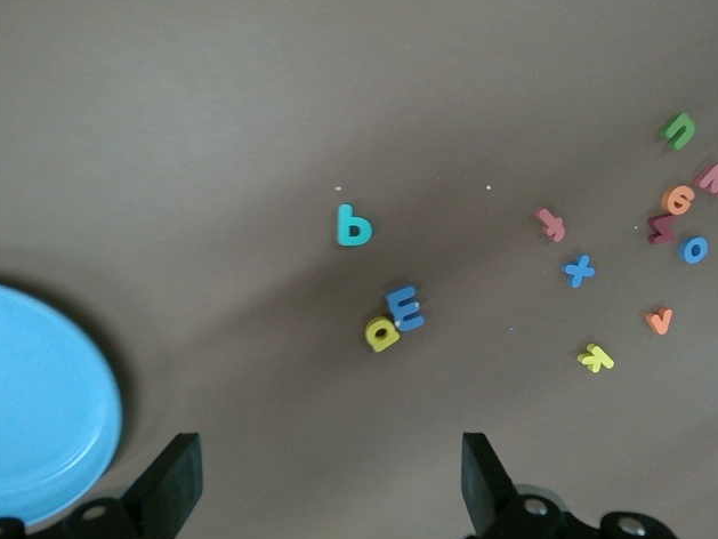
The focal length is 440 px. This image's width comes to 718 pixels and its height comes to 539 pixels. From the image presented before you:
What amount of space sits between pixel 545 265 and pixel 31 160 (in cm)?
40.5

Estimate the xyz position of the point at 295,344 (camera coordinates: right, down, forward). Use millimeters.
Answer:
(-53, 62, 364)

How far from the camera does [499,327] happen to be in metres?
0.40

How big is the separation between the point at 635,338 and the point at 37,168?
1.732ft

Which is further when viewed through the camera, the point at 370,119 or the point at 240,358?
the point at 240,358

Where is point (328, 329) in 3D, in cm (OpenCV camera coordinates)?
(-2.5, 5.0, 36.7)

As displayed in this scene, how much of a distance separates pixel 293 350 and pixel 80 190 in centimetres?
19.4

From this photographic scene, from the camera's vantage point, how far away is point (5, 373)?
0.32m

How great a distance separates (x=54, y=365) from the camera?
32.3cm

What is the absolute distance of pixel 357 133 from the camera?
1.096ft

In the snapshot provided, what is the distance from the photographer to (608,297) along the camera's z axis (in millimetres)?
415

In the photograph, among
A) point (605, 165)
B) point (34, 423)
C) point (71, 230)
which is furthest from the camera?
point (605, 165)

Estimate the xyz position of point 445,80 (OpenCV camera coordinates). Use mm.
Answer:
(66, -144, 337)

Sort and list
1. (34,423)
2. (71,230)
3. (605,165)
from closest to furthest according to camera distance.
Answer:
1. (71,230)
2. (34,423)
3. (605,165)

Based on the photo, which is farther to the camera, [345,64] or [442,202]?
[442,202]

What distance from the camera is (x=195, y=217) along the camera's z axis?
326 mm

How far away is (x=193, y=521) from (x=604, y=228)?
1.475 feet

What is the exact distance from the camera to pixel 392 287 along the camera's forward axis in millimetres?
370

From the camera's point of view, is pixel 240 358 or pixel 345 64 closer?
pixel 345 64

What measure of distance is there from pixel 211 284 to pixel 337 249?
10.1 cm

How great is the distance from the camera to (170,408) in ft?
1.17

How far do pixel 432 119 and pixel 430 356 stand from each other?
20.0 cm

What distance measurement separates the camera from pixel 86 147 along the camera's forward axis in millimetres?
301
